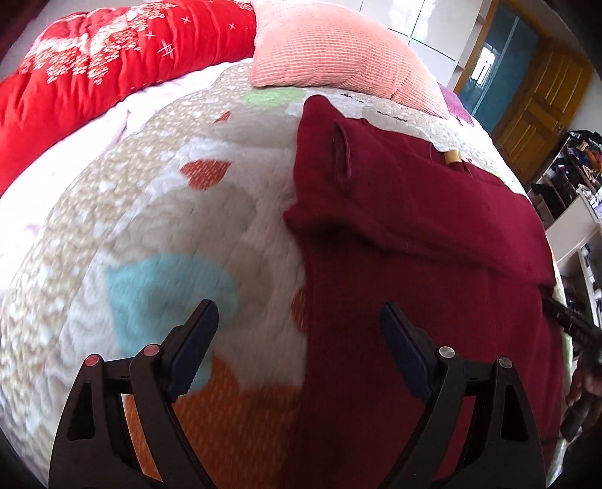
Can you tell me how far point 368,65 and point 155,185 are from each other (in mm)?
363

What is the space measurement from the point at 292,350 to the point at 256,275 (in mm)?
50

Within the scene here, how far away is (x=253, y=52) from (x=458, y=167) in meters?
0.513

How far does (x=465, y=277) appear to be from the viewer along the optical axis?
6.04 inches

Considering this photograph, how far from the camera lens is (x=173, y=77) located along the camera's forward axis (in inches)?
12.13

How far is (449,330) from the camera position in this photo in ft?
0.415

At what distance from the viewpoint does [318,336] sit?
0.120 metres

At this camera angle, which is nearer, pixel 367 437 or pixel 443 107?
pixel 367 437

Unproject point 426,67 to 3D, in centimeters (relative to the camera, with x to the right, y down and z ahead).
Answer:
(26.3, -36.8, 31.6)

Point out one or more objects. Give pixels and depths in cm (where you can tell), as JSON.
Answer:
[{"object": "quilted bedspread", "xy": [158, 210], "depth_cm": 15.2}, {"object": "red quilt", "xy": [94, 67]}, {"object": "pink pillow", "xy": [338, 52], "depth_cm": 25.9}, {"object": "dark red garment", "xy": [414, 233], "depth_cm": 15.1}, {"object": "small tan label", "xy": [452, 158], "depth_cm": 24.2}]

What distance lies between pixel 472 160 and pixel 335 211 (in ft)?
1.248

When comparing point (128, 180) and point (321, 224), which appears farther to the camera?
point (128, 180)

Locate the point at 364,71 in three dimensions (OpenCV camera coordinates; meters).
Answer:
(0.109, -0.293, 0.297)

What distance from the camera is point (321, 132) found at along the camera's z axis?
0.164m

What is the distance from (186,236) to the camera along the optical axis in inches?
5.70

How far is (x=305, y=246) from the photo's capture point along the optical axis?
0.151m

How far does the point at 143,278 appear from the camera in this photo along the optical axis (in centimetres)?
12.2

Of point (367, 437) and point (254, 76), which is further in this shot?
point (254, 76)
